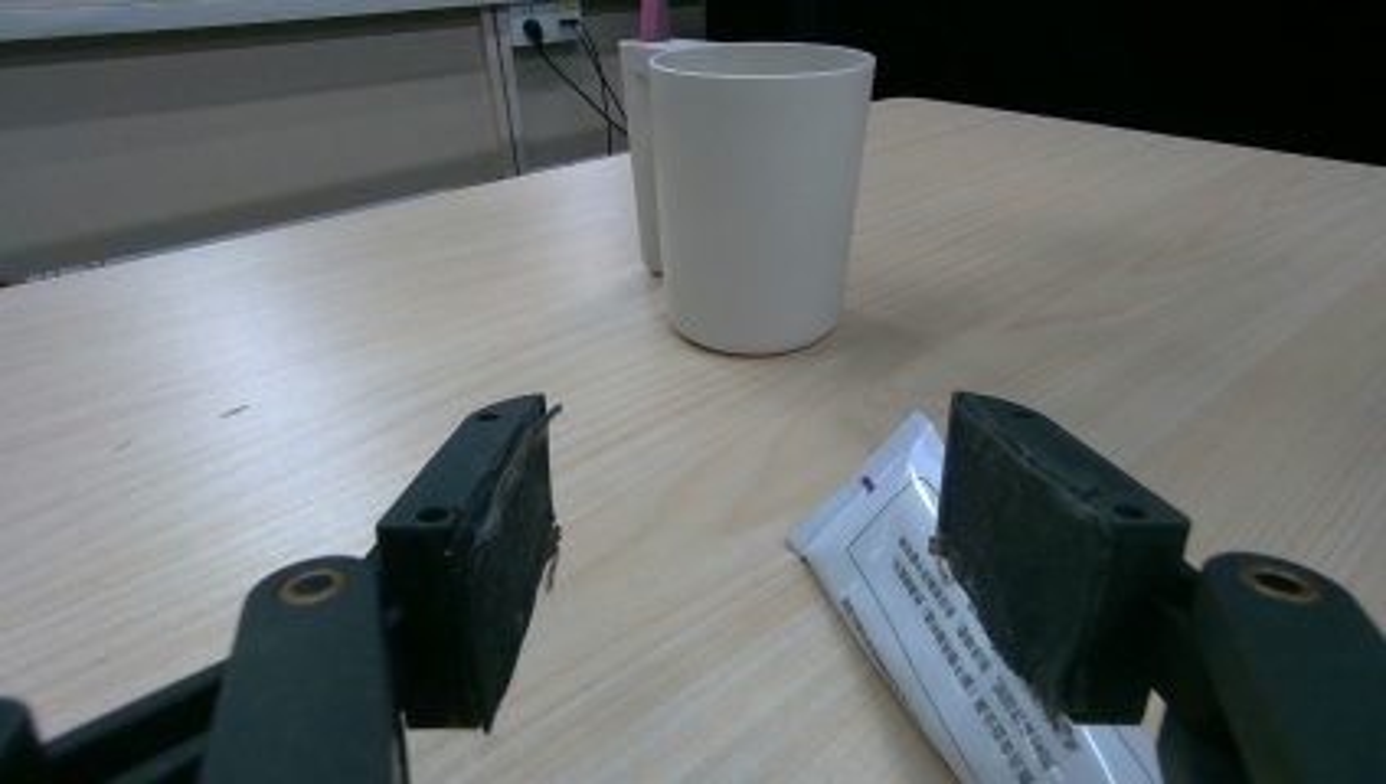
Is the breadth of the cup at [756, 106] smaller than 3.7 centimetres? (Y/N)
N

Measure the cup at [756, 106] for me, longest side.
11.5 centimetres.

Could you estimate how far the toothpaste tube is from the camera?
About 13.5 centimetres.

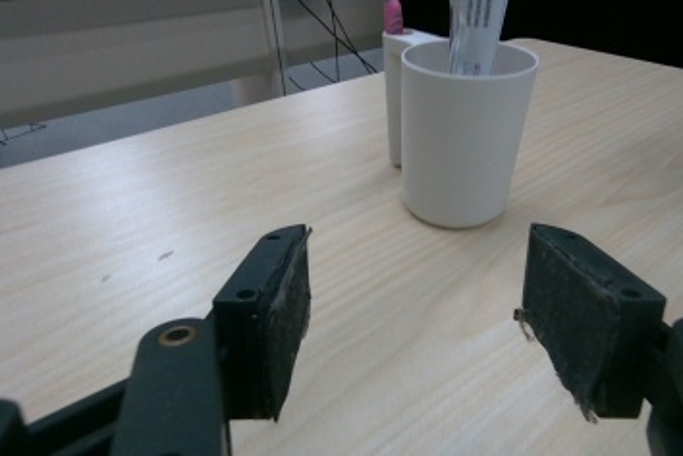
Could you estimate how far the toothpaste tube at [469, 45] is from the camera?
About 20.4 centimetres.

